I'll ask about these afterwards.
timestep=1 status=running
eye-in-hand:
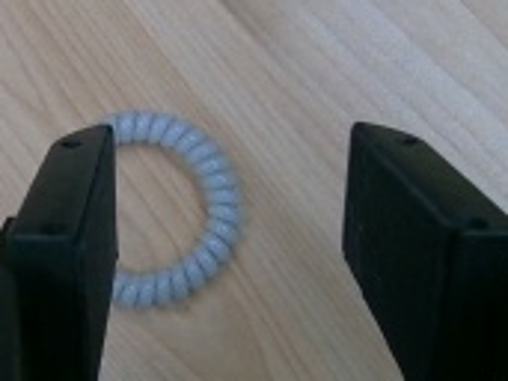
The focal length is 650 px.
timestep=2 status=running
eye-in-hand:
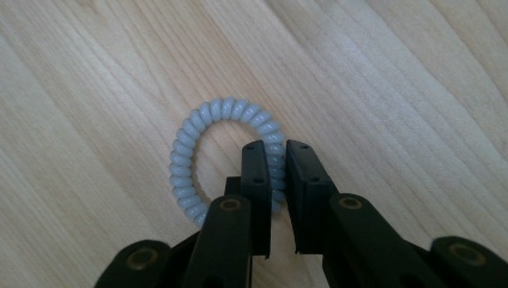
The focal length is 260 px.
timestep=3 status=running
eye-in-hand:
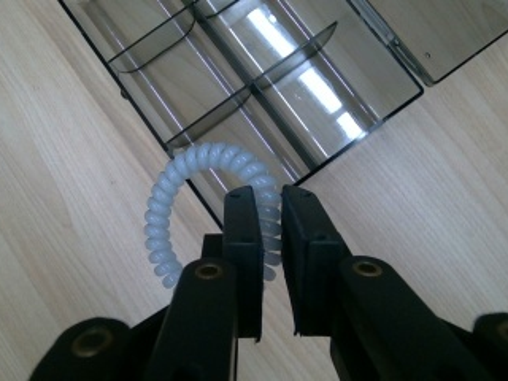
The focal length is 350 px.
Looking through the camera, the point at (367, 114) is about 0.220 m away.
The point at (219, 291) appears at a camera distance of 0.064 m.
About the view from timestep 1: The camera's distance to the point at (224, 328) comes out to 0.177 m.
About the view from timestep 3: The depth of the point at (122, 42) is 0.219 m.
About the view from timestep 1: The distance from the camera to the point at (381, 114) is 0.186 m.
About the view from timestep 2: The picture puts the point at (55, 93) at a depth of 0.112 m.
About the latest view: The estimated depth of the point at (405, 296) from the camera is 0.063 m.
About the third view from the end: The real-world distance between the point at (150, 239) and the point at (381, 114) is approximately 0.074 m.
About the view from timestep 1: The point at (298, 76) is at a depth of 0.185 m.
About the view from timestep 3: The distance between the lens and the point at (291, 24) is 0.223 m.
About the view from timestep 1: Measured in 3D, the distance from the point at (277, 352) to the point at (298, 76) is 0.076 m.
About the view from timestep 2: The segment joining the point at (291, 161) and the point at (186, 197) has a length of 0.042 m.
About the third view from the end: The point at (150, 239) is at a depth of 0.177 m.
